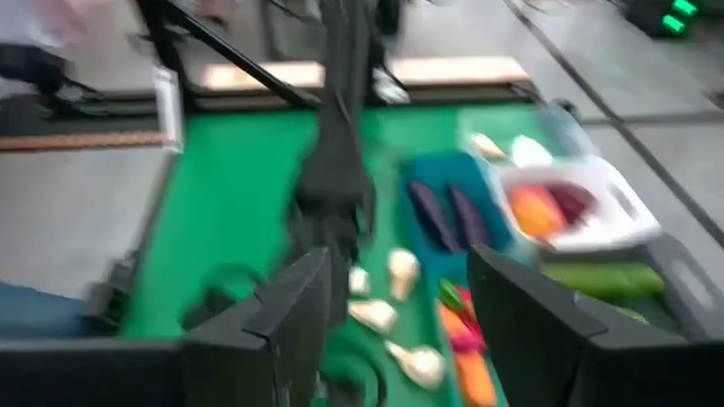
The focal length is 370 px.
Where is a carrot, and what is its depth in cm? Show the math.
Location: (473, 374)
Edge pixels: (460, 384), (489, 375)
Apparent span = sqrt((489 - 460)^2 + (384 - 375)^2) = 30 px
Physical span: about 3.5 cm
Distance = focal length * physical span / apparent span = 370 * 3.5 / 30 = 43.2 cm
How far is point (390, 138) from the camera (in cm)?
72.9
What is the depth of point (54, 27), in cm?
296.9
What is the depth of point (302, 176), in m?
0.337
